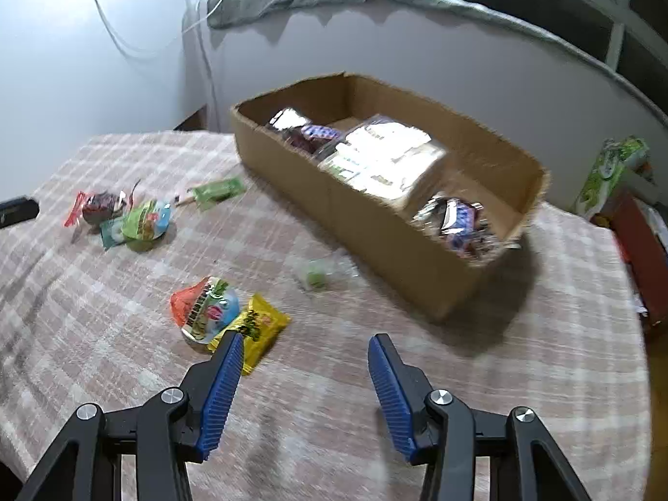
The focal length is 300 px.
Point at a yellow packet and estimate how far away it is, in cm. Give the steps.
Pixel: (259, 323)
Edge pixels: (232, 320), (267, 347)
Span in pixels = sqrt((267 - 232)^2 + (347 - 320)^2) = 44 px
Real span: about 2.5 cm
Depth = focal length * real span / span in pixels = 300 * 2.5 / 44 = 17.0 cm
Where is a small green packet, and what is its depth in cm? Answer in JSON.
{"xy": [210, 193], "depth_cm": 25.6}
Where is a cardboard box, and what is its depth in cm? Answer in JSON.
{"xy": [485, 169], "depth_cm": 23.7}
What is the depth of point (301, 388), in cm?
15.6
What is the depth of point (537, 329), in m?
0.163
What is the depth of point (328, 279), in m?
0.202
